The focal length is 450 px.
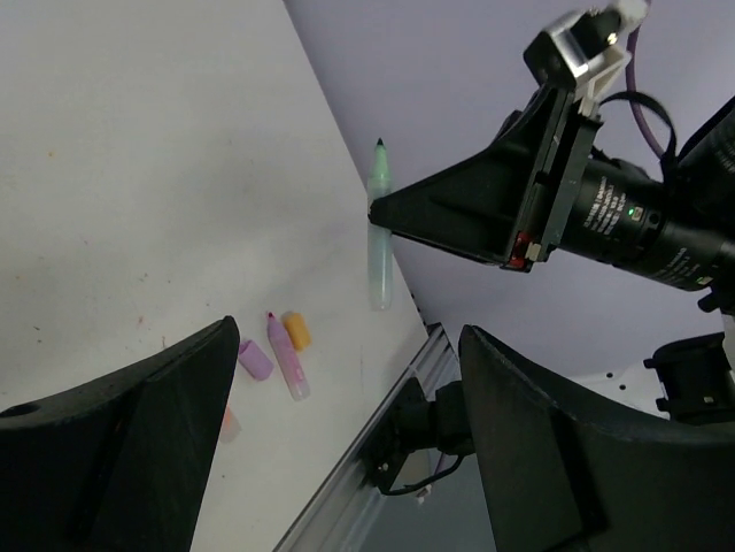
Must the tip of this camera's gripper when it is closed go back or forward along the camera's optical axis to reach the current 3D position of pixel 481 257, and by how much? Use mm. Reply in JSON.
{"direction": "forward", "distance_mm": 94}

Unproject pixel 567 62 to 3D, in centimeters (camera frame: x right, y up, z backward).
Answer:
(11.0, 11.8, -24.3)

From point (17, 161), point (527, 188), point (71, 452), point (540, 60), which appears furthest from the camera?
point (17, 161)

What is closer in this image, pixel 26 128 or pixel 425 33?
pixel 26 128

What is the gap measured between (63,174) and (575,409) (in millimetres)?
416

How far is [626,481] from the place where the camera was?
5.5 cm

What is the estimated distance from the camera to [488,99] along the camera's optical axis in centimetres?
73.6

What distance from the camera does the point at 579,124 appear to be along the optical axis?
0.758 feet

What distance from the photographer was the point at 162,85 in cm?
47.8

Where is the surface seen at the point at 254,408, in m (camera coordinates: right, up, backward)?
(-0.113, -0.132, -0.456)

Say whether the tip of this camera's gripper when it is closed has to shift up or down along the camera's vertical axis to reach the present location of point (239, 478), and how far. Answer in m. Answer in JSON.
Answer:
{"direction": "down", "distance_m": 0.169}

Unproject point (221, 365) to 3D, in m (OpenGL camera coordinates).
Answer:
(-0.043, -0.026, -0.134)

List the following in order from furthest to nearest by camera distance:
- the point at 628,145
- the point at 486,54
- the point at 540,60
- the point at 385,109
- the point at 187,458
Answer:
the point at 385,109 → the point at 486,54 → the point at 628,145 → the point at 540,60 → the point at 187,458

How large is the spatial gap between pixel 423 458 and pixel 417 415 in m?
0.123

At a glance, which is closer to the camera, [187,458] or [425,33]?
[187,458]

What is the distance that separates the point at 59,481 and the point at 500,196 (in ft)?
0.754

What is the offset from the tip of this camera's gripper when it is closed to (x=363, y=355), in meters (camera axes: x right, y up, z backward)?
(0.002, -0.093, -0.499)

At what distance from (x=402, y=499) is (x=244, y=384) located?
31.2cm

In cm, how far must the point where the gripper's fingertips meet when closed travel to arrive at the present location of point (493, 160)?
14.8

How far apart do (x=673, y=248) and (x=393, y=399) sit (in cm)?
47.6

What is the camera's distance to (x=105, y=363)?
347mm

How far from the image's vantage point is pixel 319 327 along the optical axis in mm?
583

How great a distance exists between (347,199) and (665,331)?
1.865 feet

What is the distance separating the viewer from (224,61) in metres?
0.580

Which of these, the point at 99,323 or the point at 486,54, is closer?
the point at 99,323

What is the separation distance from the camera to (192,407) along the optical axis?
11.3 cm

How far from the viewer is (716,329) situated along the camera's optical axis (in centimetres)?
70.1
